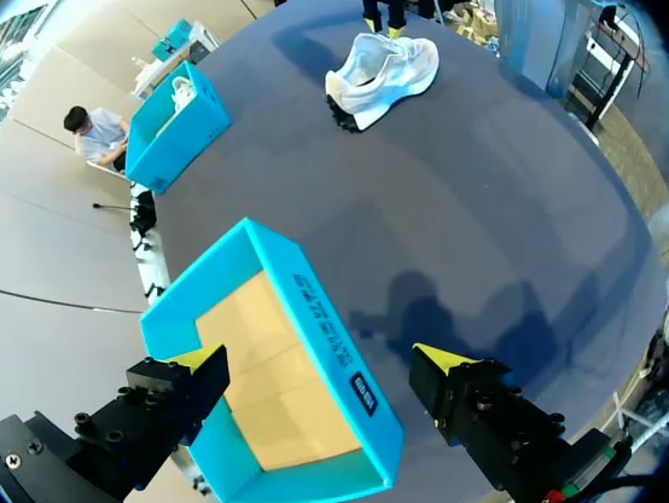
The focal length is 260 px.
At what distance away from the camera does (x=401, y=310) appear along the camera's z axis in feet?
1.187

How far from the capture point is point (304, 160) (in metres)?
0.472

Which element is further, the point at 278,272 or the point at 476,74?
the point at 476,74

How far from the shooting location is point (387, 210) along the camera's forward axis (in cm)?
40.1

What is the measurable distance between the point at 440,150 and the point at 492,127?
0.125 metres

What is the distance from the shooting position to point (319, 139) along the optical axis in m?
0.473

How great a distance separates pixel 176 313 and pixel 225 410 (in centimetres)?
21.2

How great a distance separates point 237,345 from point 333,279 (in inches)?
8.73

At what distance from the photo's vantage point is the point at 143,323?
1.141 ft

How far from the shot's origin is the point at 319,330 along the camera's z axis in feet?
0.961

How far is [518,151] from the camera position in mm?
343

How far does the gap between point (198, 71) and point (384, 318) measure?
91.9cm

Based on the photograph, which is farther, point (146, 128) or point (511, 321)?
point (146, 128)

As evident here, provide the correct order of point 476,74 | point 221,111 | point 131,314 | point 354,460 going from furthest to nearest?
point 131,314 > point 221,111 > point 476,74 > point 354,460

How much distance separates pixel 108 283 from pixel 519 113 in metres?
2.167

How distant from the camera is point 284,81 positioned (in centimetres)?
55.7

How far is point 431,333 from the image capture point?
34.0cm

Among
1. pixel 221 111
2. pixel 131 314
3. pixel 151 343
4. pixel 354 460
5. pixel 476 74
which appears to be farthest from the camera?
pixel 131 314

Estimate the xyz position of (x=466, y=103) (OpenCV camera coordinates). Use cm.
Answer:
(26.3, -28.7, 39.0)

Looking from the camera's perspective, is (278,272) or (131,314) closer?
(278,272)

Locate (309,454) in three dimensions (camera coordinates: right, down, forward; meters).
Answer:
(-0.037, 0.353, 0.342)

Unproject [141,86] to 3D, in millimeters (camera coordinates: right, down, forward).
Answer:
(-1556, -1369, 1310)

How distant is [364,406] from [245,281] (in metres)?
0.302
